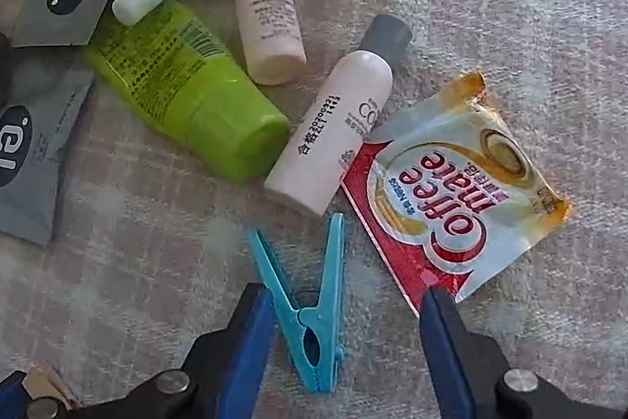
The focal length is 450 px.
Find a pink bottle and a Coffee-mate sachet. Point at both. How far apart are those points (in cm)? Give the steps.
Pink bottle: pixel (337, 137), depth ≈ 13.0 cm
Coffee-mate sachet: pixel (455, 188), depth ≈ 13.6 cm
Difference across the image ≈ 3.9 cm
Depth difference = 13.6 - 13.0 = 0.6 cm
Distance = √(difference across the image² + depth difference²) = √(3.9² + 0.6²) = 3.9 cm
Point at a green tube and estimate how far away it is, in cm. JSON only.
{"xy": [190, 85], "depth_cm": 13.4}
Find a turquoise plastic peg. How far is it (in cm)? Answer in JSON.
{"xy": [308, 328], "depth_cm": 12.5}
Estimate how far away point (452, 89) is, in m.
0.141
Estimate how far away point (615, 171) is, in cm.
13.7
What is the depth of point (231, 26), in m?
0.161
